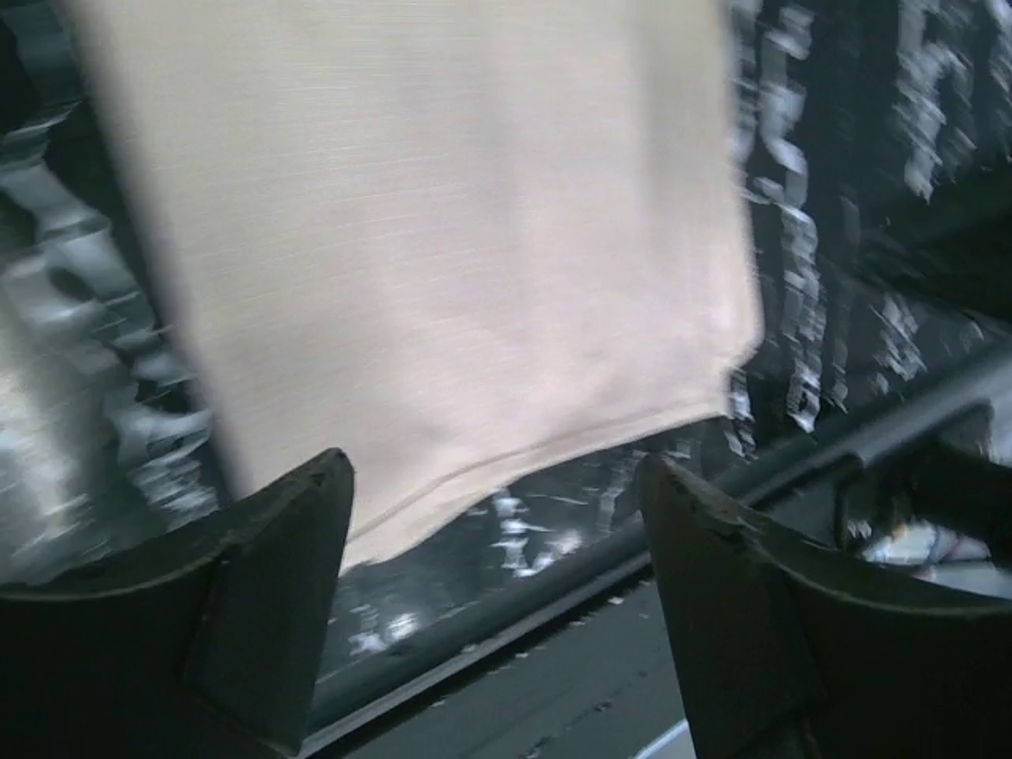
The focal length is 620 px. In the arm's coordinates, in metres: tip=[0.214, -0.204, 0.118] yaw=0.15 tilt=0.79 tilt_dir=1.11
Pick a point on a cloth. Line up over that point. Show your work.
Cloth: at (448, 236)
Spot straight below the gripper: (365, 375)
Offset right in the image ≈ 0.036 m
Offset up in the image ≈ 0.052 m
Image right, in the arm's axes = (cos(yaw), sin(yaw)) = (cos(0.15), sin(0.15)) = (0.989, 0.149)
Image up, in the arm's axes = (-sin(yaw), cos(yaw)) = (-0.149, 0.989)
Move = offset right * image right + offset up * image up = 0.036 * (0.989, 0.149) + 0.052 * (-0.149, 0.989) = (0.028, 0.057) m
Target = tip + move = (0.214, -0.204) + (0.028, 0.057) = (0.242, -0.147) m
Length of the move = sqrt(0.028^2 + 0.057^2) = 0.064 m
Lined up already (within 0.02 m)? 0.064 >= 0.02, so no
